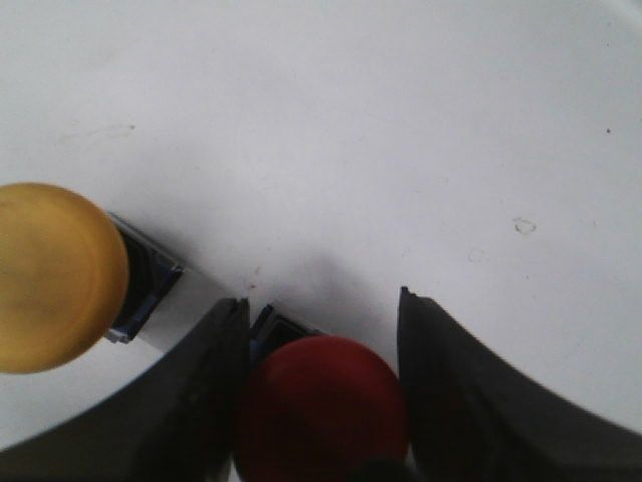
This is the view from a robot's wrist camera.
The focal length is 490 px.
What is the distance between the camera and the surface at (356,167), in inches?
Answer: Depth: 7.4 inches.
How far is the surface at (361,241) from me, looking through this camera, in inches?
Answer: 7.3 inches, roughly.
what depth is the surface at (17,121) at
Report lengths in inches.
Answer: Roughly 6.7 inches from the viewpoint.
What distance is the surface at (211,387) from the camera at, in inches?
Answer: Its depth is about 3.5 inches.
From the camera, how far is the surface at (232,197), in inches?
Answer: 7.1 inches from the camera.
